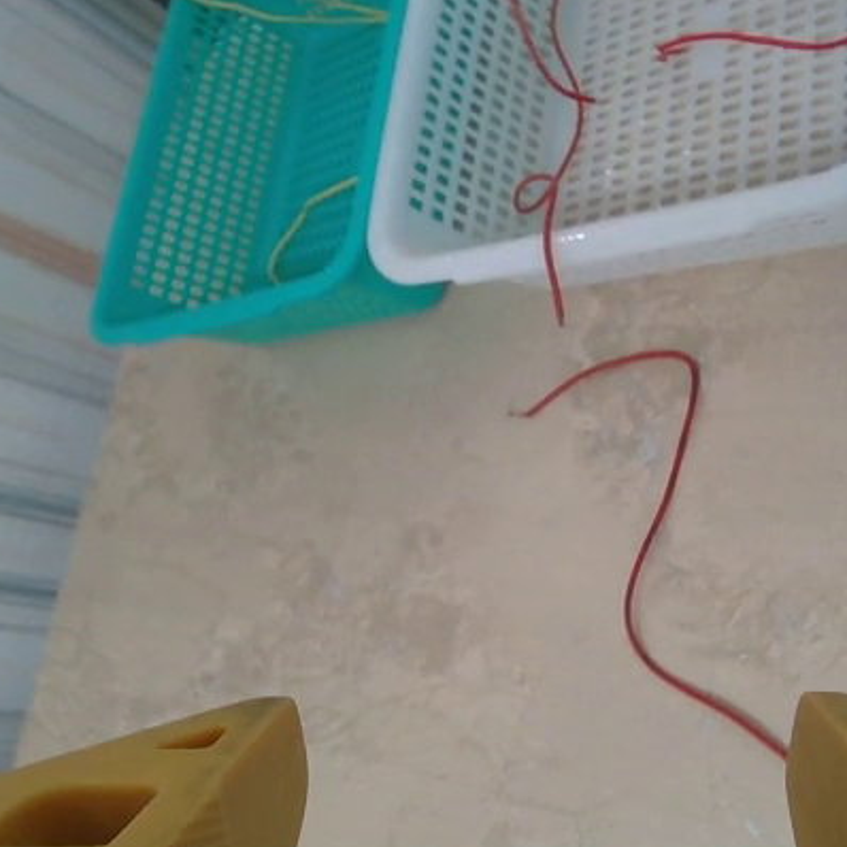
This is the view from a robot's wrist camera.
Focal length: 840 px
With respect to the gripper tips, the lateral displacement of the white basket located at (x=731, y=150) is 3.7 inches right.
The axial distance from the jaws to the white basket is 15.2 inches.
